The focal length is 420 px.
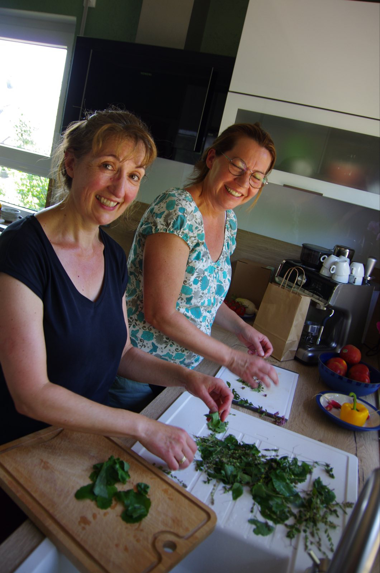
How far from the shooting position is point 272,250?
7.76 ft

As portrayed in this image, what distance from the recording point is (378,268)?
86.4 inches

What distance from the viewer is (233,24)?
2.41 metres

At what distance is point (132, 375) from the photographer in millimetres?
1129

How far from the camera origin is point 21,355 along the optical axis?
2.47ft

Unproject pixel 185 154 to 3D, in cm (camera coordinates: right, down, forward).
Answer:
(-2, -68, 216)

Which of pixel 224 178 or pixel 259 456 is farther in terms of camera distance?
pixel 224 178

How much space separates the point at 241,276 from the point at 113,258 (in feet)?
4.19

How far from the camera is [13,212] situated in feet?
9.20

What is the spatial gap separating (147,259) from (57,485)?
0.66m

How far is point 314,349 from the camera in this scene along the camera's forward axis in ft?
5.32

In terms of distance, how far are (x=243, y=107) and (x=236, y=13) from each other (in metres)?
0.87

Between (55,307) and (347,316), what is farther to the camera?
(347,316)

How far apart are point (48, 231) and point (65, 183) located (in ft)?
0.68

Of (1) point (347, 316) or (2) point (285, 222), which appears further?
(2) point (285, 222)

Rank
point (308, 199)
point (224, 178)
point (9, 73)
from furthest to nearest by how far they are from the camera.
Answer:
1. point (9, 73)
2. point (308, 199)
3. point (224, 178)

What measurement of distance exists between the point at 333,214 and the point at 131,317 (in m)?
1.41

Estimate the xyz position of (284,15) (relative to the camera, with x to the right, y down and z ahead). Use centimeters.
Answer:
(41, -116, 179)

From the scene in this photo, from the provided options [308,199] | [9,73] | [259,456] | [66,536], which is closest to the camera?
[66,536]

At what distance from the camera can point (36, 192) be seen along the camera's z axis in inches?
126

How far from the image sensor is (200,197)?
54.5 inches

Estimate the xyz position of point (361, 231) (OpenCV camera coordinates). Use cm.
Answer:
(90, -29, 220)

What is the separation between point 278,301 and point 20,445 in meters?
1.08
